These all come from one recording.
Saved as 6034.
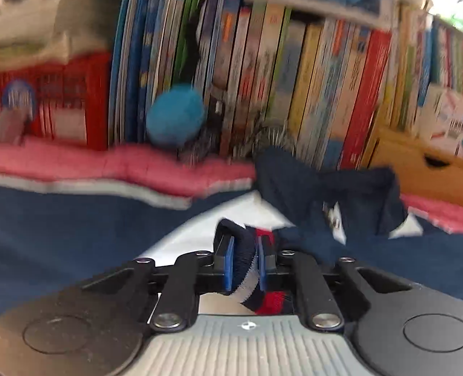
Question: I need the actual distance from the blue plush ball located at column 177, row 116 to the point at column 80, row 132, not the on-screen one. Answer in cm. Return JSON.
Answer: {"value_cm": 15.6}

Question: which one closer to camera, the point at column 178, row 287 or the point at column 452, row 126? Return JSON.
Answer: {"value": "point at column 178, row 287"}

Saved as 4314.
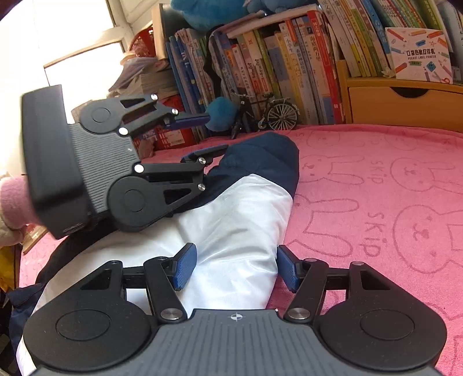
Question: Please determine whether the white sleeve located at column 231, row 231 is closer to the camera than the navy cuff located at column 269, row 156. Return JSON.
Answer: {"value": true}

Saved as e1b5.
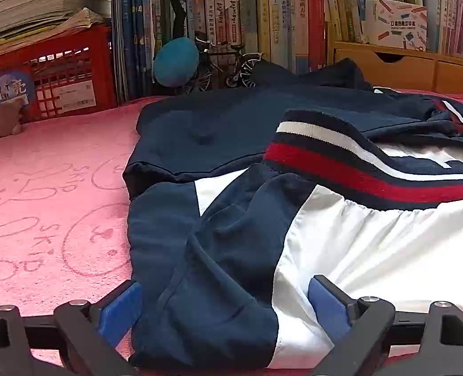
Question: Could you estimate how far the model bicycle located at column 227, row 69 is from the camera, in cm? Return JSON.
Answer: {"value_cm": 53.4}

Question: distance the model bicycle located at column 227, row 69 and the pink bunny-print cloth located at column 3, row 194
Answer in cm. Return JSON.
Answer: {"value_cm": 39.6}

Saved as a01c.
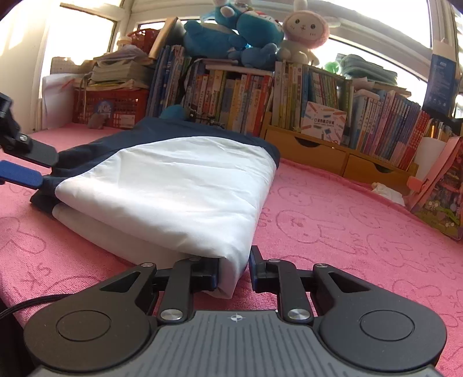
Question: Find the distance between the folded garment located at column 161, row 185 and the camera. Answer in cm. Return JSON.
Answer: {"value_cm": 15.7}

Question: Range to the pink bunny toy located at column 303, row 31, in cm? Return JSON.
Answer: {"value_cm": 50.7}

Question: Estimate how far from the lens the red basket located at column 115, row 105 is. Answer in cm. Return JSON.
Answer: {"value_cm": 58.9}

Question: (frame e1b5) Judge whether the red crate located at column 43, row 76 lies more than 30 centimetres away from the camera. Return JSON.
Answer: {"value": true}

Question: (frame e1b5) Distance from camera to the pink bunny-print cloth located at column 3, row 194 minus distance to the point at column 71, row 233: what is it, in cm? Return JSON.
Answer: {"value_cm": 5.5}

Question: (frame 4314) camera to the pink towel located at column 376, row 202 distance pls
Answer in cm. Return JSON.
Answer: {"value_cm": 17.8}

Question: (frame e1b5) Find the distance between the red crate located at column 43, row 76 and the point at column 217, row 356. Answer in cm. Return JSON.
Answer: {"value_cm": 49.8}

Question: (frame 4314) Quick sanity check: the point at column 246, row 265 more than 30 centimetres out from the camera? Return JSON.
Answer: {"value": false}

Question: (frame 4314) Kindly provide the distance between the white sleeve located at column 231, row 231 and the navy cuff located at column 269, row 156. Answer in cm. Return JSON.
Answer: {"value_cm": 10.6}

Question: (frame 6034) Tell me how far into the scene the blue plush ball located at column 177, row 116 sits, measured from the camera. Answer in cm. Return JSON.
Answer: {"value_cm": 30.6}

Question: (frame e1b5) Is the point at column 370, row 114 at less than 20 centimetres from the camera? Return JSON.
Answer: {"value": false}

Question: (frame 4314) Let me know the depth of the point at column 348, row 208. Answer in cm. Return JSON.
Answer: {"value_cm": 18.6}

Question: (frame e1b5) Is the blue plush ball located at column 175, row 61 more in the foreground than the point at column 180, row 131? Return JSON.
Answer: {"value": false}

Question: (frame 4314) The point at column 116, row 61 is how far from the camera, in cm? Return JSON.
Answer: {"value_cm": 66.1}

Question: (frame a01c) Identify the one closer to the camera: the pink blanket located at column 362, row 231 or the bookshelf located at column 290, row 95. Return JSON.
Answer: {"value": "pink blanket"}

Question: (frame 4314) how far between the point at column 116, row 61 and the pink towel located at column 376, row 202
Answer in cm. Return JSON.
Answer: {"value_cm": 98.0}

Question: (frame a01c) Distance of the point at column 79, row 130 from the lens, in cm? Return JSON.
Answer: {"value_cm": 52.6}

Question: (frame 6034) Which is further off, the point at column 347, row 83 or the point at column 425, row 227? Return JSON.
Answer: {"value": "point at column 347, row 83"}

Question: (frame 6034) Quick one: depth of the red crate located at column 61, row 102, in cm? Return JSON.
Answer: {"value_cm": 32.2}

